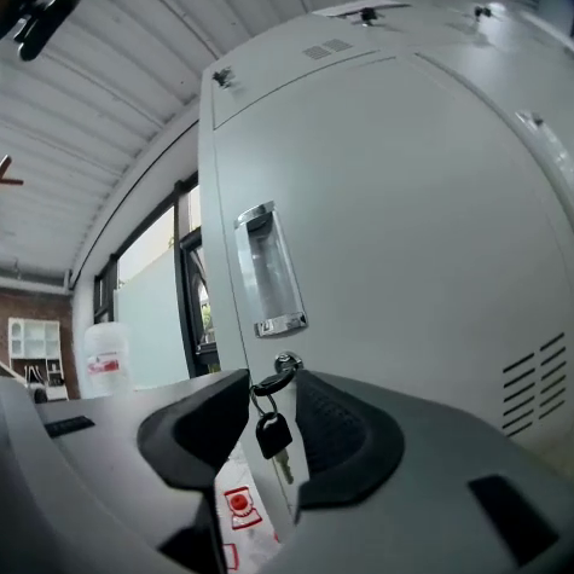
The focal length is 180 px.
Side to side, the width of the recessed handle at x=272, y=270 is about 0.04 m.
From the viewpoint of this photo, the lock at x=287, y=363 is 0.12 m away.
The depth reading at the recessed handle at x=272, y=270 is 0.14 m.
